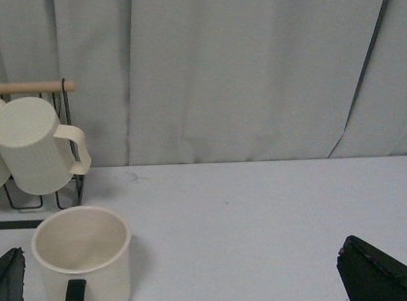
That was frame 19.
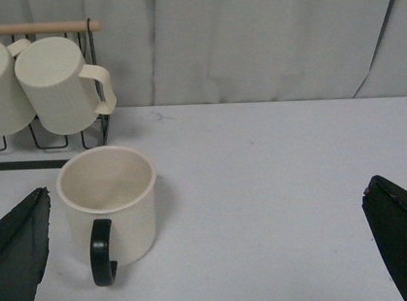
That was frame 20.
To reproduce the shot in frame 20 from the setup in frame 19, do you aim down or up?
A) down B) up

A

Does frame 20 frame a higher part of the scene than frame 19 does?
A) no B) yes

A

